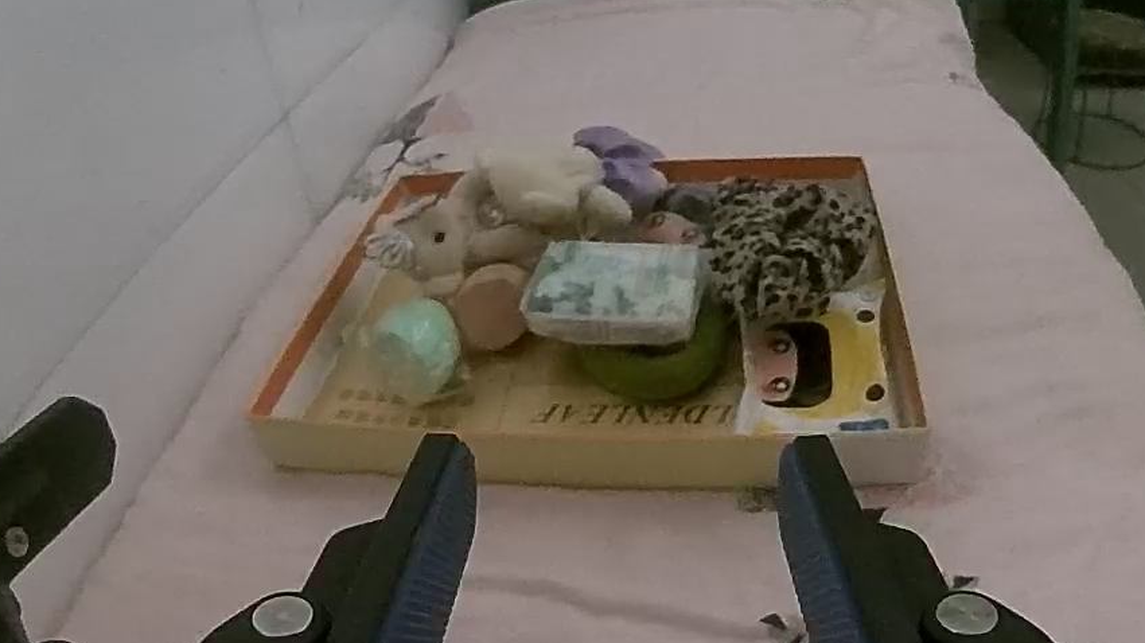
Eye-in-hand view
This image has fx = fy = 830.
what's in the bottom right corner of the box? It's a flat packet with a cartoon face and yellow on it.
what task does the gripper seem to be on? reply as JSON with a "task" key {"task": "picking up or sorting assorted items in a shallow box"}
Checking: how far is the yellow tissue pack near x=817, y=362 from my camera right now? The camera is 0.368 m from the yellow tissue pack near x=817, y=362.
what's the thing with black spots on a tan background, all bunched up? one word fabric
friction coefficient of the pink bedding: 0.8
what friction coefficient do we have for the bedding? 0.8
